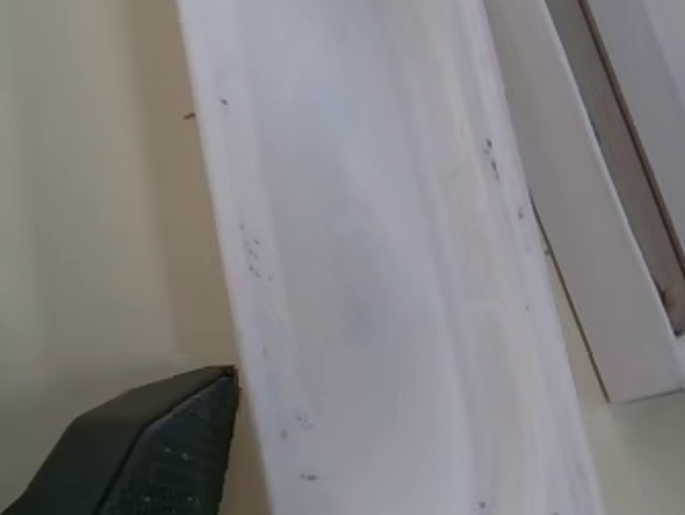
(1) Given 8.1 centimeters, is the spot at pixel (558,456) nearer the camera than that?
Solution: no
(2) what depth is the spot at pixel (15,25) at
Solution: Roughly 0.109 meters from the viewpoint.
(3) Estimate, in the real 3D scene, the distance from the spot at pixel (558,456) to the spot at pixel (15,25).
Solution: ~0.118 meters
